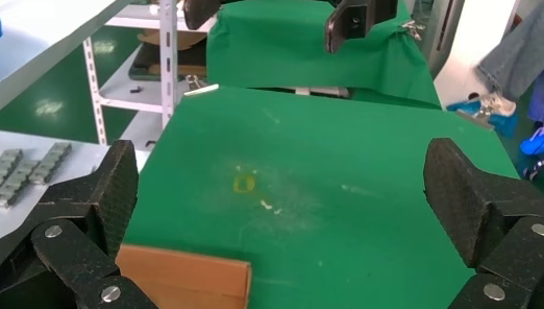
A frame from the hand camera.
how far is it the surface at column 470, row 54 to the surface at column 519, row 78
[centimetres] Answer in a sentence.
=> The estimated distance from the surface at column 519, row 78 to the surface at column 470, row 54 is 20.7 cm.
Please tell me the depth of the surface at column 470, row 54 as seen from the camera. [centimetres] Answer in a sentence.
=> Seen from the camera, the surface at column 470, row 54 lies at a depth of 187.6 cm.
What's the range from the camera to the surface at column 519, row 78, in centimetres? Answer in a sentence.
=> The distance from the camera to the surface at column 519, row 78 is 183.9 cm.
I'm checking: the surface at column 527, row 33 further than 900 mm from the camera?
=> yep
